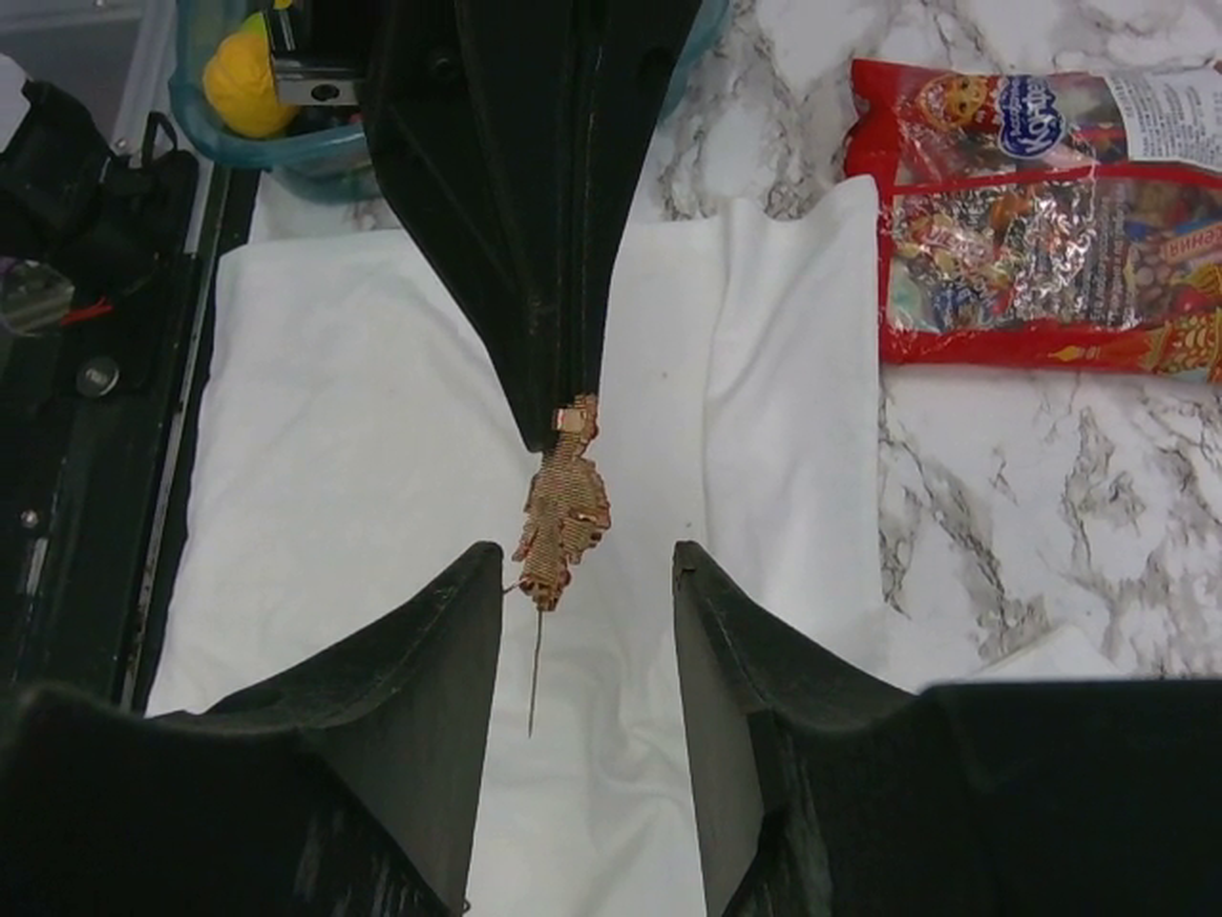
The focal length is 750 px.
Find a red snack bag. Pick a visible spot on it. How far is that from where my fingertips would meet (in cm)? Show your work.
Where the fingertips would meet: pixel (585, 562), depth ≈ 14.9 cm
Red snack bag: pixel (1041, 213), depth ≈ 41.9 cm
Forward = object depth - fingertip depth = 41.9 - 14.9 = 27.0 cm
Right of the fingertips ≈ 24.6 cm
Down from the fingertips ≈ -16.0 cm
Total distance = sqrt(forward^2 + right^2 + down^2) = sqrt(27.0^2 + 24.6^2 + (-16.0)^2) = 39.9 cm
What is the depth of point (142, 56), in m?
0.608
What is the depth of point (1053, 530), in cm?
40.8
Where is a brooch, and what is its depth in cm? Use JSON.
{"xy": [564, 503], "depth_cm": 15.6}
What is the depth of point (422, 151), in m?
0.156
